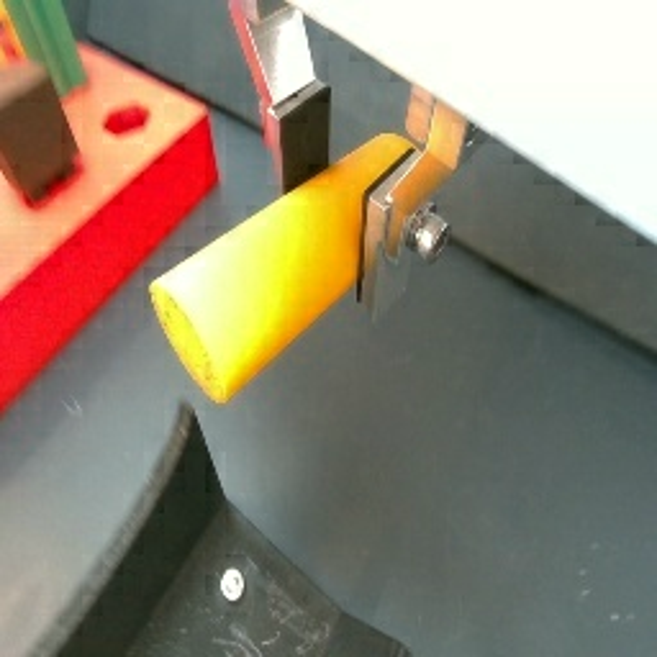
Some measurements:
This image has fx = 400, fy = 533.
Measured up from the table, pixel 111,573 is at 2.2 inches.
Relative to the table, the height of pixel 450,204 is 0.8 inches.
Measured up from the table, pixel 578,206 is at 1.7 inches.
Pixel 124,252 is 0.6 inches above the table.
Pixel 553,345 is 0.0 inches above the table.
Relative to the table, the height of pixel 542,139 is 6.9 inches.
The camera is 8.2 inches above the table.
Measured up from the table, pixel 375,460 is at 0.0 inches.
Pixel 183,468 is 2.3 inches above the table.
